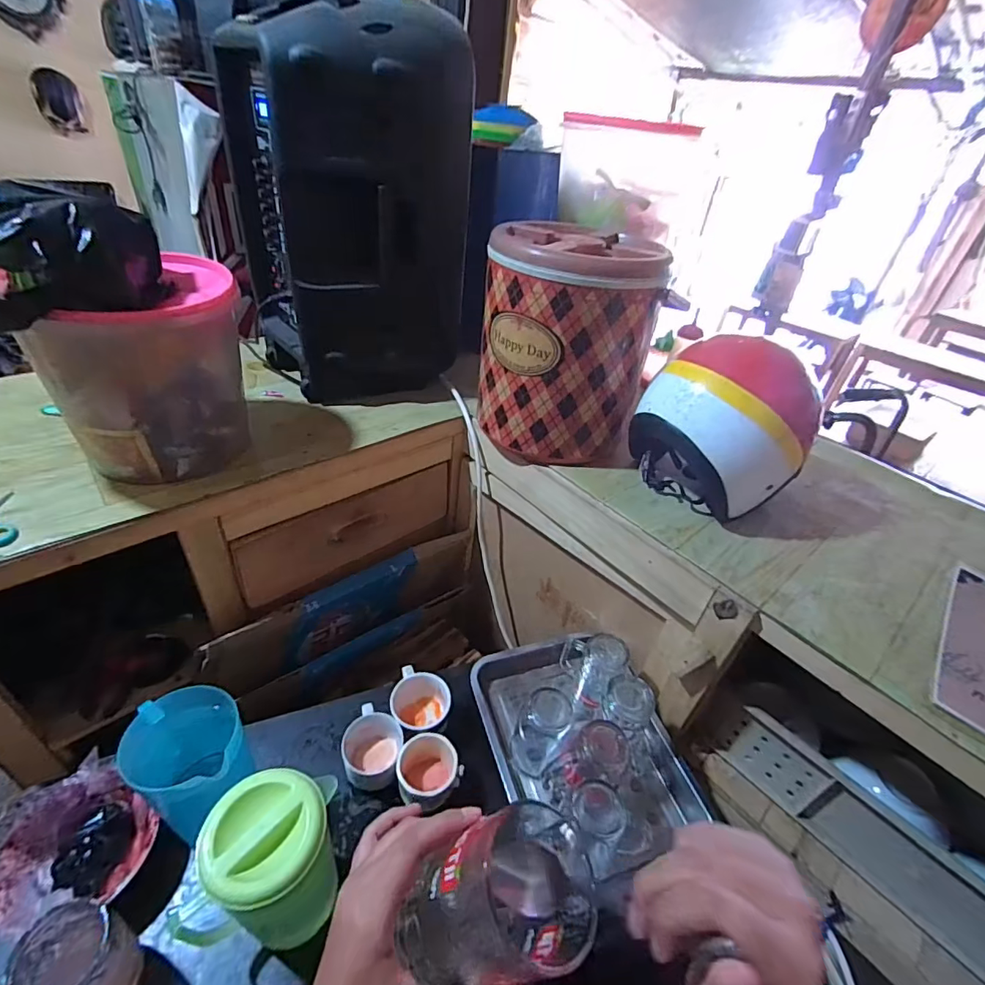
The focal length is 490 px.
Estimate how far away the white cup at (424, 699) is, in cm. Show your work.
Edge pixels: (410, 665), (410, 734)
True size ≈ 10.3 cm
Apparent size = 734 - 665 = 69 px
Depth = focal length × true size / apparent size = 490 × 10.3 / 69 = 73.1 cm
